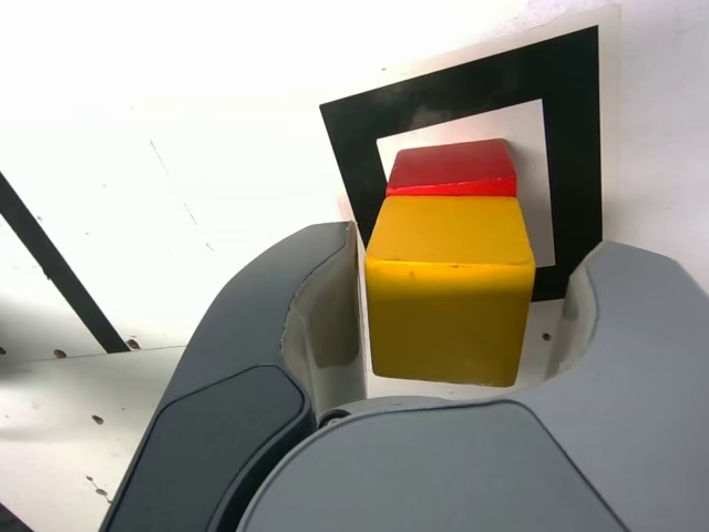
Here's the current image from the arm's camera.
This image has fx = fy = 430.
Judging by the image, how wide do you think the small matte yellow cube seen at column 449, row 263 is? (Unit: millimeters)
About 39 millimeters
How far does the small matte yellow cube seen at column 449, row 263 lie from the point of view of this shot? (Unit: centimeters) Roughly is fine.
About 10 centimeters
